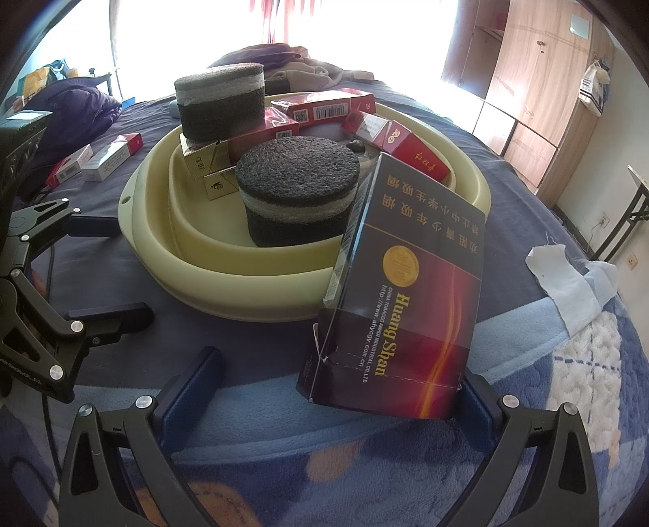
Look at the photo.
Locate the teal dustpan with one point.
Not found
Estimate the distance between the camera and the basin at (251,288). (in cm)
~9.0 centimeters
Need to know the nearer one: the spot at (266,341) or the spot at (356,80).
The spot at (266,341)
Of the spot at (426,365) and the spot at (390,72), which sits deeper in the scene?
The spot at (390,72)
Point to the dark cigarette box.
(405,291)
